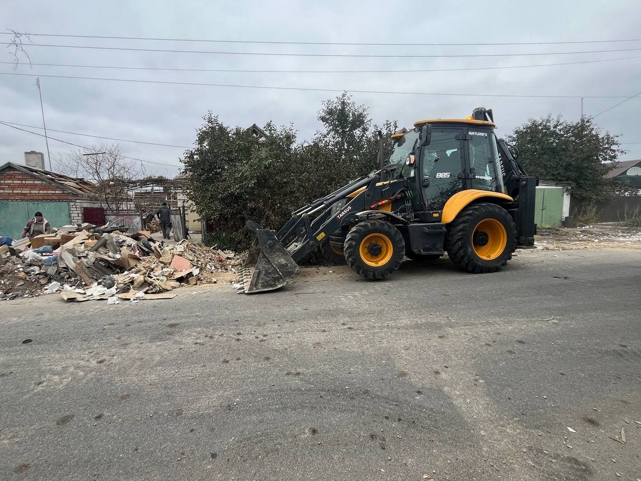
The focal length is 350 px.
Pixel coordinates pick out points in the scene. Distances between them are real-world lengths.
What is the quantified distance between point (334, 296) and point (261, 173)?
5.63m

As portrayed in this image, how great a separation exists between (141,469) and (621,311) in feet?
18.9

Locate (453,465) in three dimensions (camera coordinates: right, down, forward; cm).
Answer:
(79, 134, 215)

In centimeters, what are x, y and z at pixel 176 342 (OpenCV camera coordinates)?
(-161, 114, 388)

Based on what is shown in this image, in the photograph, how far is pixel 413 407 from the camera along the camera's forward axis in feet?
8.85

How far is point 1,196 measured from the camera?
14.3 metres

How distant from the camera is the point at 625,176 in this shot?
33704 millimetres

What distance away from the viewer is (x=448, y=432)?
2.43 m

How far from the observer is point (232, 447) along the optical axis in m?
2.27

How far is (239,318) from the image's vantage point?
4627 mm

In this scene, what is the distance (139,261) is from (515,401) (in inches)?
290

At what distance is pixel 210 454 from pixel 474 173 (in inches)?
268

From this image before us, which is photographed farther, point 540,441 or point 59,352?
point 59,352

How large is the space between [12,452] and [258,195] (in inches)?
330

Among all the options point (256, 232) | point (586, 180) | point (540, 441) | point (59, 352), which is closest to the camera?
point (540, 441)

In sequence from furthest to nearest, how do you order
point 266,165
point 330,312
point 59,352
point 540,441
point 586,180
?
point 586,180 → point 266,165 → point 330,312 → point 59,352 → point 540,441

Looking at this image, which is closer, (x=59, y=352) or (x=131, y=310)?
(x=59, y=352)

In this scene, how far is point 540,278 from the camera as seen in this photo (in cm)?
669

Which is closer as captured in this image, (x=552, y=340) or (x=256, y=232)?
(x=552, y=340)

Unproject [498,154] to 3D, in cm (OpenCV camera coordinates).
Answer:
(366, -179, 750)

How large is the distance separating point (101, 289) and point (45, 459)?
4662 millimetres

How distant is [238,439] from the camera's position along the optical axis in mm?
2340

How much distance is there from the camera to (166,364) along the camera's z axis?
3356 mm
